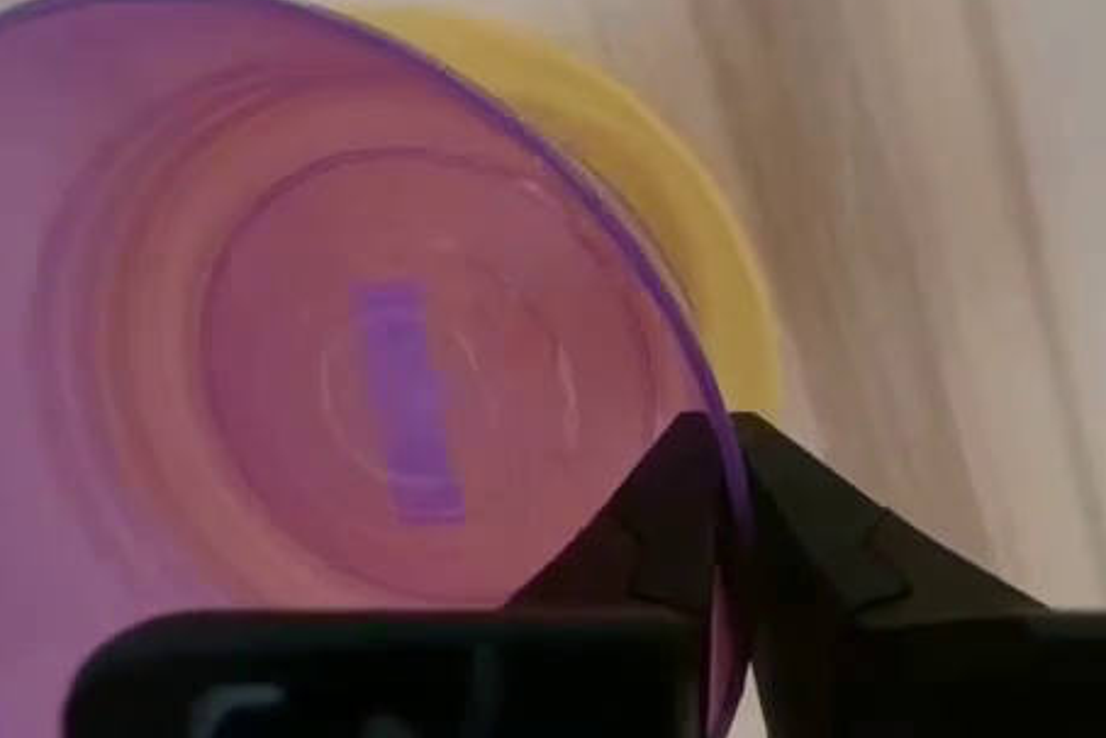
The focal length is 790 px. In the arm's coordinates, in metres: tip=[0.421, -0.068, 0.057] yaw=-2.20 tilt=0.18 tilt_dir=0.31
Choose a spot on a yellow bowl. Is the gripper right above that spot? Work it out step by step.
Yellow bowl: at (697, 205)
Where the gripper would land: (746, 328)
Error right in the image ≈ -0.010 m
Error up in the image ≈ 0.025 m
Image right, in the arm's axes = (cos(yaw), sin(yaw)) = (cos(-2.20), sin(-2.20)) = (-0.589, -0.808)
Image up, in the arm's axes = (-sin(yaw), cos(yaw)) = (0.808, -0.589)
Move = error right * image right + error up * image up = -0.010 * (-0.589, -0.808) + 0.025 * (0.808, -0.589) = (0.026, -0.007) m
New position = tip + move = (0.421, -0.068) + (0.026, -0.007) = (0.447, -0.075) m
Length of the move = sqrt(0.026^2 + (-0.007)^2) = 0.027 m
Lined up (within 0.02 m)? 0.027 >= 0.02, so no
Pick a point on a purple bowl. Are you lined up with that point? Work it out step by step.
Purple bowl: at (369, 351)
Where the gripper would land: (746, 328)
Error right in the image ≈ -0.066 m
Error up in the image ≈ 0.001 m
Image right, in the arm's axes = (cos(yaw), sin(yaw)) = (cos(-2.20), sin(-2.20)) = (-0.589, -0.808)
Image up, in the arm's axes = (-sin(yaw), cos(yaw)) = (0.808, -0.589)
Move = error right * image right + error up * image up = -0.066 * (-0.589, -0.808) + 0.001 * (0.808, -0.589) = (0.040, 0.053) m
New position = tip + move = (0.421, -0.068) + (0.040, 0.053) = (0.461, -0.015) m
Length of the move = sqrt(0.040^2 + 0.053^2) = 0.066 m
Lined up (within 0.02 m)? 0.066 >= 0.02, so no
